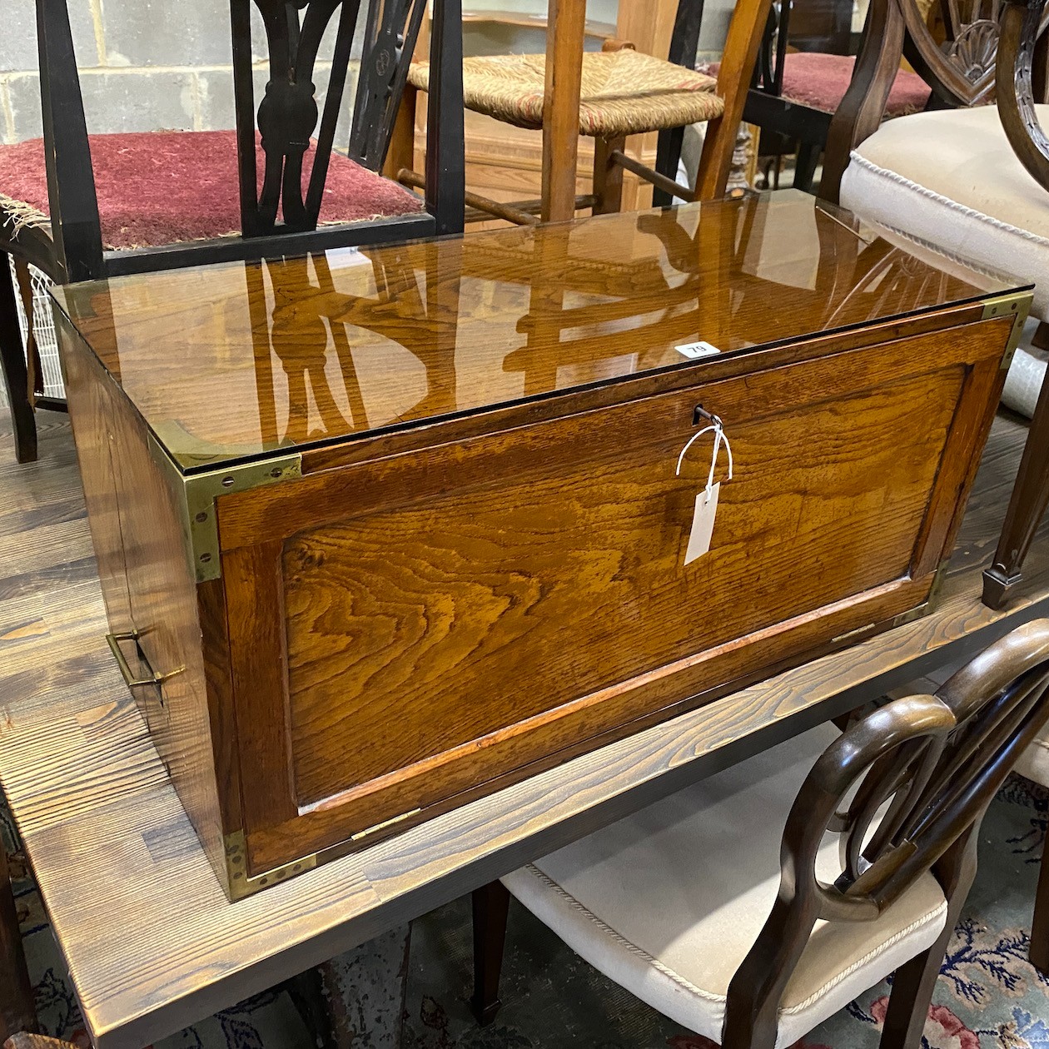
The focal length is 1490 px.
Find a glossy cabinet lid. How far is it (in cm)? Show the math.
Location: (488, 316)
Endpoints: (110, 372), (1012, 281)
Size in the image = √((1012 - 110)² + (372 - 281)²) = 907 px
True size ≈ 72.8 cm
Distance = focal length · true size / size in the image = 1490 · 72.8 / 907 = 119.6 cm
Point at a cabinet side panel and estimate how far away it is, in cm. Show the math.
Location: (149, 582)
Endpoints: (66, 326), (225, 880)
Size in the image = √((225 - 66)² + (880 - 326)²) = 576 px
True size ≈ 43.0 cm
Distance = focal length · true size / size in the image = 1490 · 43.0 / 576 = 111.2 cm
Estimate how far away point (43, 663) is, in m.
1.30
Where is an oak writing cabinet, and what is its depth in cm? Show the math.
Location: (510, 493)
Endpoints: (111, 604), (1006, 353)
Size in the image = √((1006 - 111)² + (604 - 353)²) = 930 px
True size ≈ 72.3 cm
Distance = focal length · true size / size in the image = 1490 · 72.3 / 930 = 115.8 cm
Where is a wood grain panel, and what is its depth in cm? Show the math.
Location: (591, 569)
Endpoints: (295, 687), (944, 435)
Size in the image = √((944 - 295)² + (687 - 435)²) = 696 px
True size ≈ 54.7 cm
Distance = focal length · true size / size in the image = 1490 · 54.7 / 696 = 117.1 cm
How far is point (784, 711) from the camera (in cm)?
135.1
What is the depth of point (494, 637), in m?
1.15
